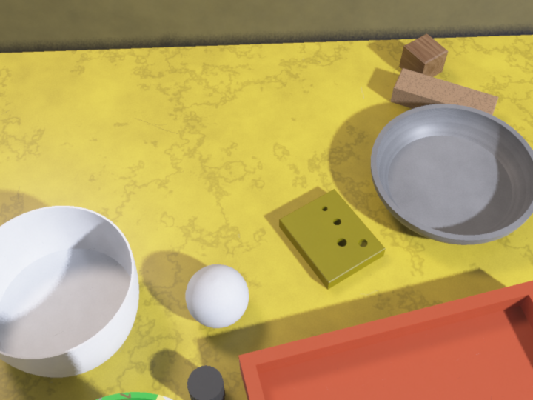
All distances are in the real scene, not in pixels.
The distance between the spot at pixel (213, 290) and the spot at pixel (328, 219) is 4 inches.
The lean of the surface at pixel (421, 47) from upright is 90°.
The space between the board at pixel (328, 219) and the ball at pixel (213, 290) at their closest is 2 inches.
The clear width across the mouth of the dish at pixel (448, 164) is 5 inches.
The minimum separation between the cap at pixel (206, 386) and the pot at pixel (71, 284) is 2 inches.
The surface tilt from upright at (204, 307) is 39°.
